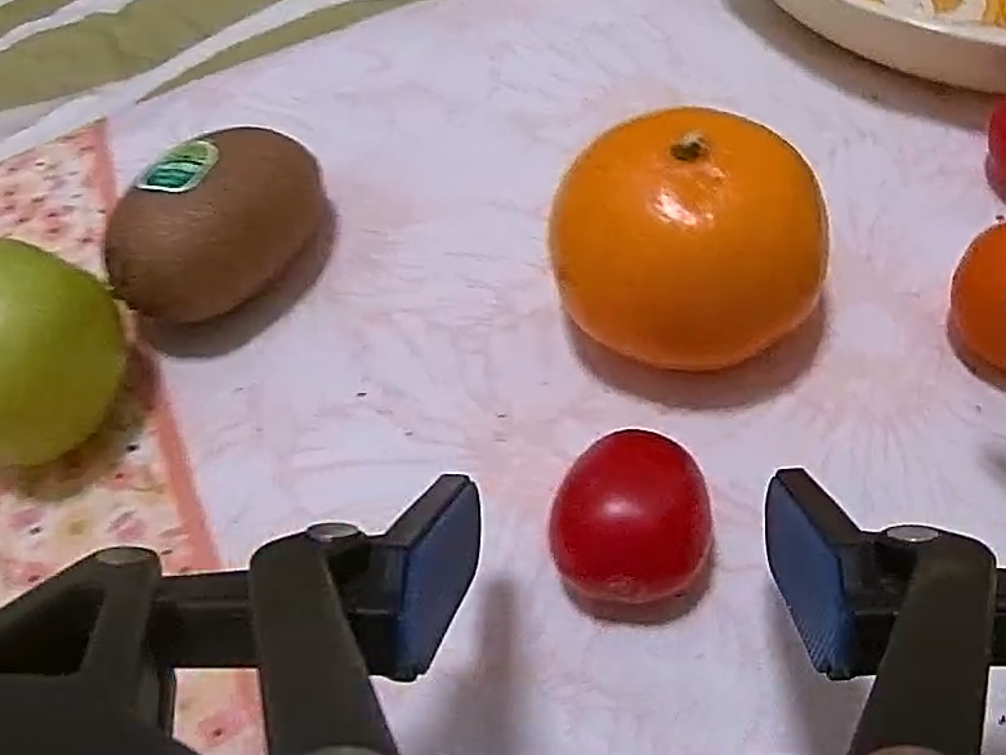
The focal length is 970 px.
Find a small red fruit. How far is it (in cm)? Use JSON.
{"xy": [630, 518], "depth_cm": 16.5}
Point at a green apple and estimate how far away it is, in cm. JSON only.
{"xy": [21, 351], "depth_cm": 17.8}
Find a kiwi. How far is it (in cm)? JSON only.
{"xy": [214, 222], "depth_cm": 21.3}
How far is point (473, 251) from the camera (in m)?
0.25
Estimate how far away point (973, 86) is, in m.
0.28
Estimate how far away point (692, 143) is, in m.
0.20
